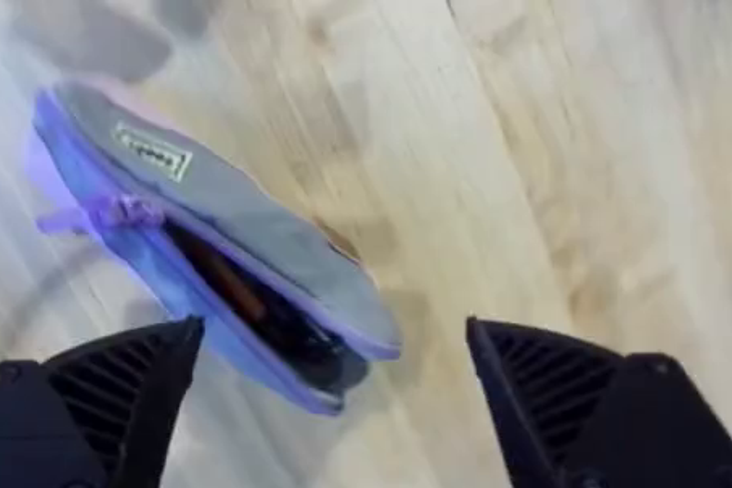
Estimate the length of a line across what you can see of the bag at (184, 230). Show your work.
True span ≈ 21.2 cm
Edge pixels: (34, 123), (367, 360)
Span in the image = sqrt((367 - 34)^2 + (360 - 123)^2) = 409 px
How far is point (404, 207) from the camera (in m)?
0.380
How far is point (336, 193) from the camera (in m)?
0.369
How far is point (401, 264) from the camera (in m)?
0.386
